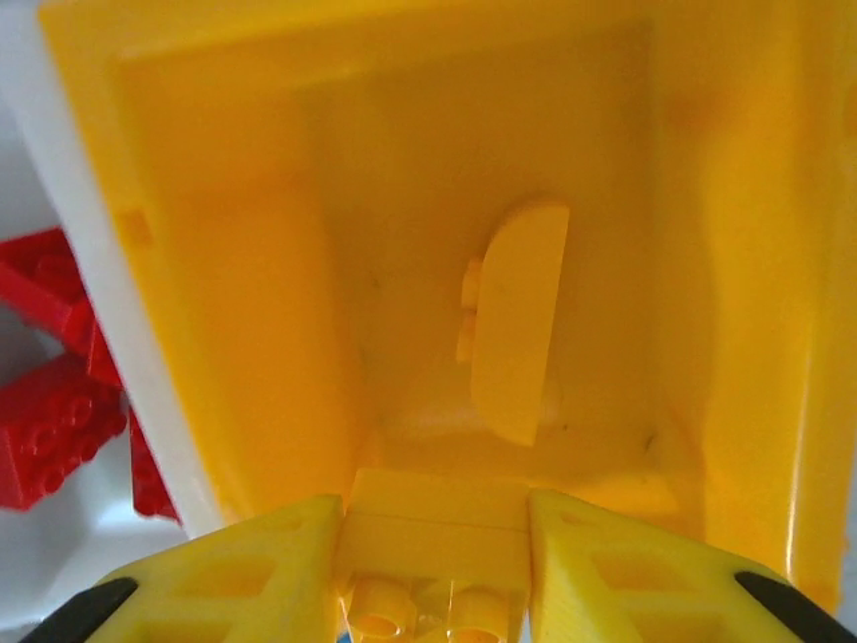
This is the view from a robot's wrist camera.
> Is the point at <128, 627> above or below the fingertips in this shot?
Below
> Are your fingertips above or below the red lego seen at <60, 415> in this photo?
Below
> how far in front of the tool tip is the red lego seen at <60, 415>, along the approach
7.2 cm
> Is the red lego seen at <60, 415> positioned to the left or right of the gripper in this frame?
Left
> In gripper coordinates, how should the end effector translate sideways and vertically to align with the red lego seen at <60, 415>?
Left 12.0 cm; down 3.0 cm
